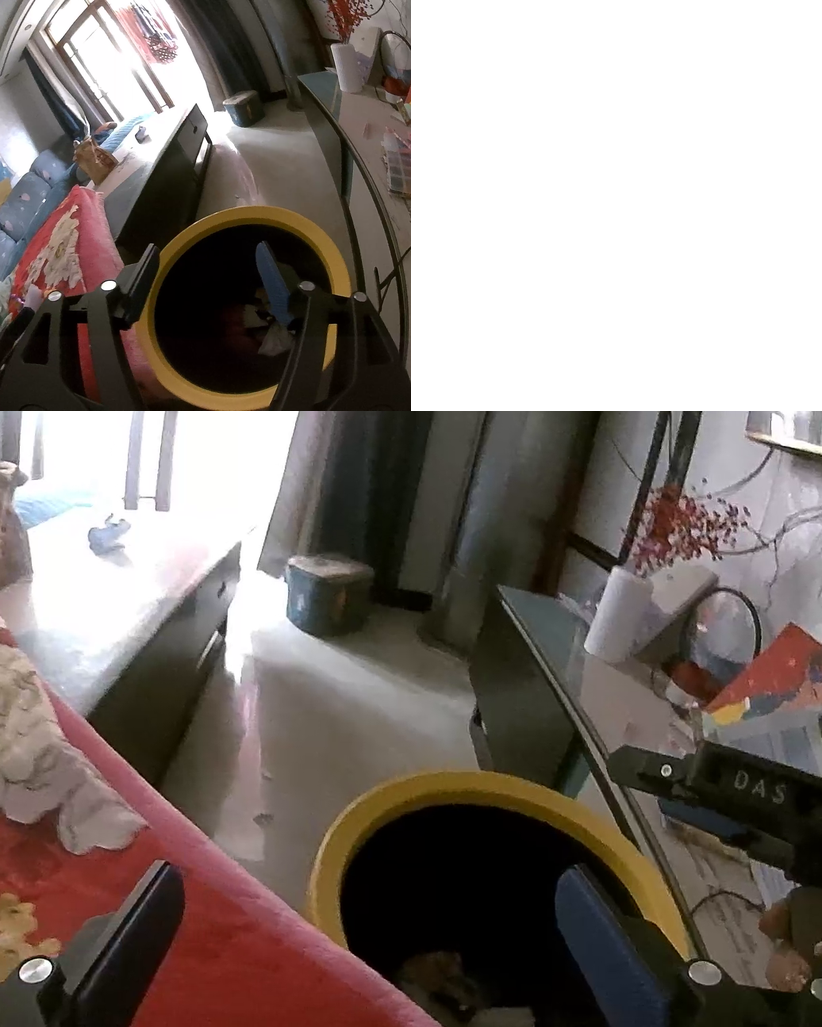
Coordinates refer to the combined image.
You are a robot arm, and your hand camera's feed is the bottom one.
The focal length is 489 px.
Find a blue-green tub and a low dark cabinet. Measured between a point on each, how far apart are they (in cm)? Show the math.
Blue-green tub: at (327, 591), depth ≈ 166.4 cm
Low dark cabinet: at (153, 599), depth ≈ 80.3 cm
Difference across the image ≈ 35.9 cm
Depth difference = 166.4 - 80.3 = 86.1 cm
Total distance = √(difference across the image² + depth difference²) = √(35.9² + 86.1²) = 93.3 cm
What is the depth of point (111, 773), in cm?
24.2
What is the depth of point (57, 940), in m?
0.149
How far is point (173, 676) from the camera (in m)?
0.920
